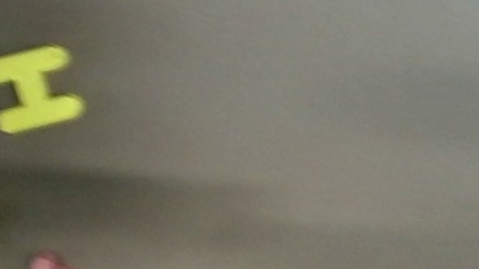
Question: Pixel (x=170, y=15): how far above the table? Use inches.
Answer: 0 inches.

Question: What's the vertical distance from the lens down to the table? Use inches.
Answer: 10 inches.

